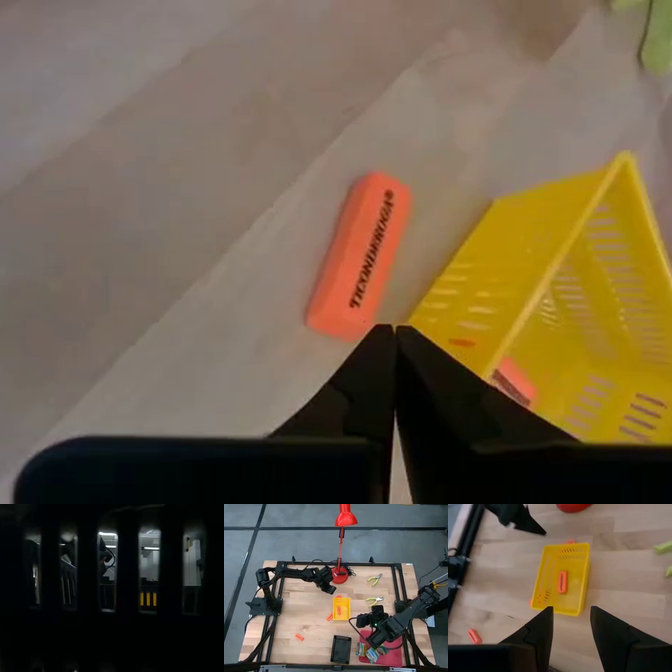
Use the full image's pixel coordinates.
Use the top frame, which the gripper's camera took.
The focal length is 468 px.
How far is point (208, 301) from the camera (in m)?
0.14
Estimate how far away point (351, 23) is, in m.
0.16
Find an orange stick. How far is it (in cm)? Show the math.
Pixel: (360, 255)
Edges: (333, 335), (386, 176)
Size in pixels = √((386 − 333)² + (335 − 176)²) = 168 px
Actual size ≈ 5.9 cm
Depth = focal length × actual size ÷ size in pixels = 468 × 5.9 ÷ 168 = 16.4 cm
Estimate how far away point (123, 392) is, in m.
0.13
